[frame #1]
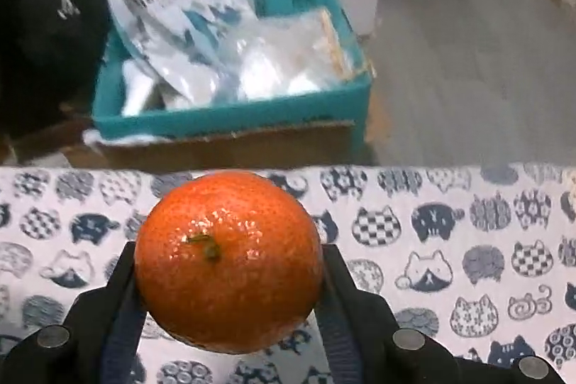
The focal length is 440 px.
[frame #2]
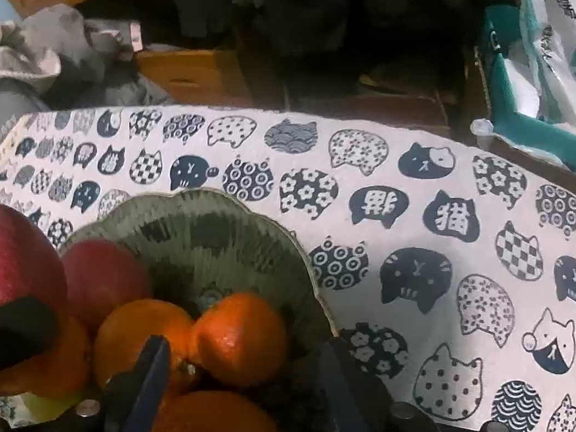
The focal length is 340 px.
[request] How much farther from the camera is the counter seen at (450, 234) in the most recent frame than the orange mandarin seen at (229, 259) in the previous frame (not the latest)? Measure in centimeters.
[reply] 7.5 centimeters
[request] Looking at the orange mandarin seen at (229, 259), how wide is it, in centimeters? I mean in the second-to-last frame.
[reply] approx. 4.3 centimeters
